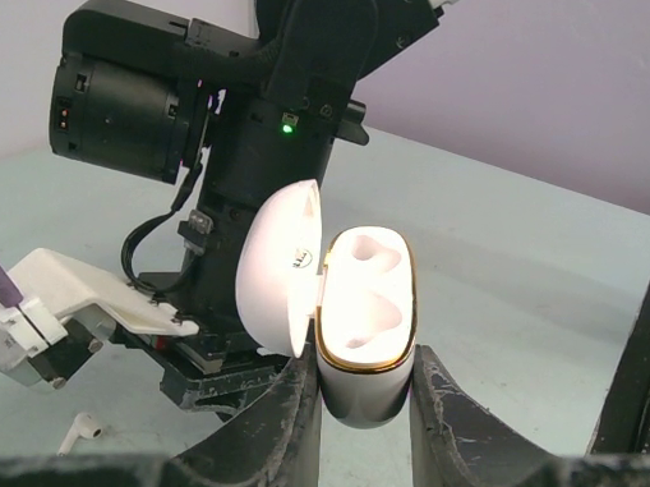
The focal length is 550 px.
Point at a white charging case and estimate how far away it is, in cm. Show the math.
Position in the image: (351, 294)
Edge pixels: (256, 218), (410, 367)
Span in the image = sqrt((410 - 256)^2 + (367 - 218)^2) = 214 px
True span: about 5.0 cm
Distance from the camera = focal length * true span / span in the image = 550 * 5.0 / 214 = 12.9 cm
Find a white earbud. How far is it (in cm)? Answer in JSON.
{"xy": [84, 428], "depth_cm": 33.8}
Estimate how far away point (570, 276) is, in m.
0.559
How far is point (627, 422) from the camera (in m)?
0.412
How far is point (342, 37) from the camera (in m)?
0.219
